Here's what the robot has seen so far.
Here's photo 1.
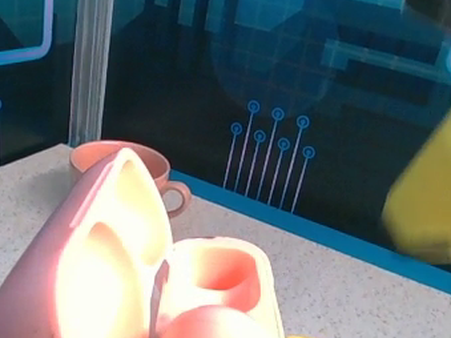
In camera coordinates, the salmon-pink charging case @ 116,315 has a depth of 0.07m.
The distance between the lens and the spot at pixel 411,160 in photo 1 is 0.67m.
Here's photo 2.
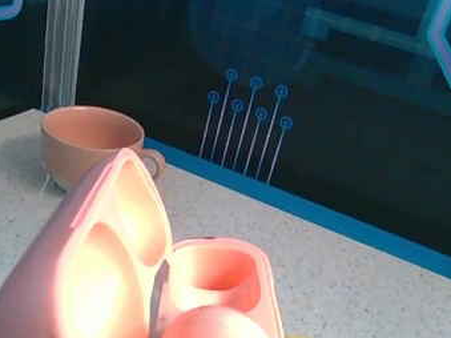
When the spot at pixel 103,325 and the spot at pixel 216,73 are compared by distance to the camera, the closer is the spot at pixel 103,325.
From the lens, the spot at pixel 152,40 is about 0.75m away.
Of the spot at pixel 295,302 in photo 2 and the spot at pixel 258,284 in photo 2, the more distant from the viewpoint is the spot at pixel 295,302 in photo 2.
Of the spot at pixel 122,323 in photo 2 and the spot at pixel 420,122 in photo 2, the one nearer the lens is the spot at pixel 122,323 in photo 2.
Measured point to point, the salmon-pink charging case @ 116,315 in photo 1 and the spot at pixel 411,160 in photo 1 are 0.65m apart.
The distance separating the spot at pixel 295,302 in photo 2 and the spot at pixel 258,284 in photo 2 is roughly 0.45m.
